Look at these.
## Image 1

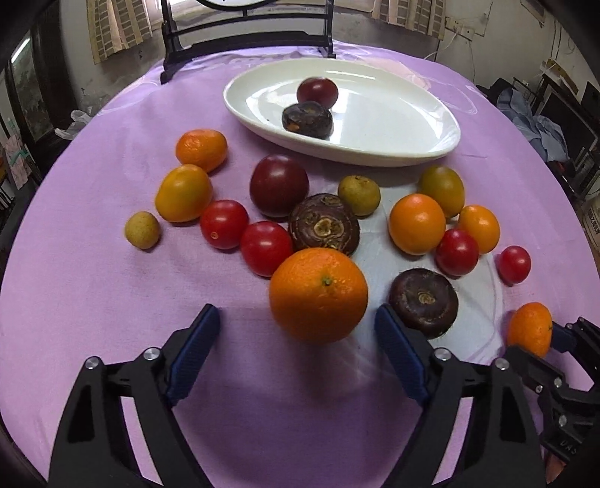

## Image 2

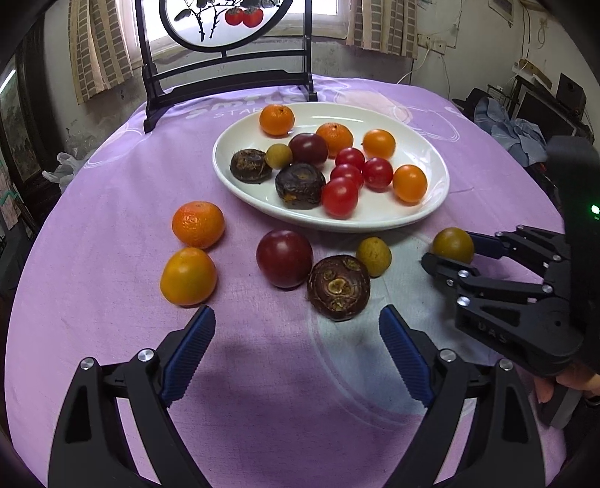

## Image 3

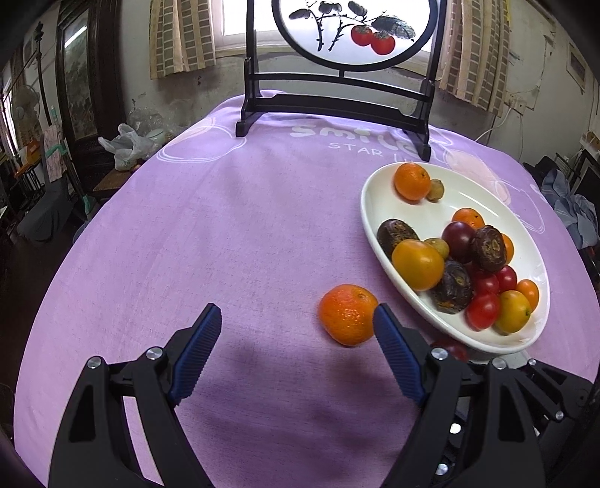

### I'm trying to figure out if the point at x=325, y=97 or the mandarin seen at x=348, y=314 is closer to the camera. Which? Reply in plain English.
The mandarin seen at x=348, y=314 is nearer.

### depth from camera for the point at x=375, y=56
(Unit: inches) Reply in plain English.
10.8 in or so.

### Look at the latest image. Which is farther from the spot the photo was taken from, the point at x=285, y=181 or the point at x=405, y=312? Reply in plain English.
The point at x=285, y=181 is the more distant one.

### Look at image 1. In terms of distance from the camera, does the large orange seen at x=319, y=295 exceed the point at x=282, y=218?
no

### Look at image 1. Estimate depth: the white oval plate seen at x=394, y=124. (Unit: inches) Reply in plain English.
It's roughly 8.2 in from the lens.

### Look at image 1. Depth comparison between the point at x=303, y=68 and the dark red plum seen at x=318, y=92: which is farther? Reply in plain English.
The point at x=303, y=68, it's more distant.

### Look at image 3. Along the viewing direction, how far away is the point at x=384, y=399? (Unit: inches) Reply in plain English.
Maybe 4.8 in.

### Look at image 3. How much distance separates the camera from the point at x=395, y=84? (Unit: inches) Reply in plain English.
30.0 in.

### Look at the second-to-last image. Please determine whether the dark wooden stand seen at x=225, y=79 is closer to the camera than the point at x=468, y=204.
no

